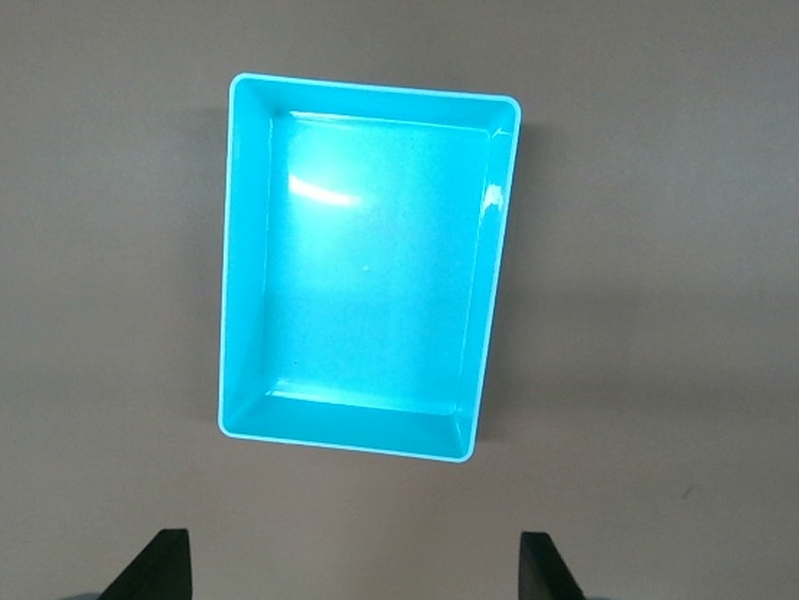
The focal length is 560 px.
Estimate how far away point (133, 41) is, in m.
0.546
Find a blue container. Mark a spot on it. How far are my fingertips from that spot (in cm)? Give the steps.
Where the fingertips would meet: pixel (354, 563), depth ≈ 16.4 cm
Blue container: pixel (371, 191), depth ≈ 56.9 cm
Ahead = object depth - fingertip depth = 56.9 - 16.4 = 40.5 cm
Right of the fingertips ≈ -0.8 cm
Down from the fingertips ≈ -22.6 cm
Distance = √(ahead² + right² + down²) = √(40.5² + (-0.8)² + (-22.6)²) = 46.4 cm
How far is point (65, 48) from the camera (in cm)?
55.0
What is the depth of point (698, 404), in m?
0.605
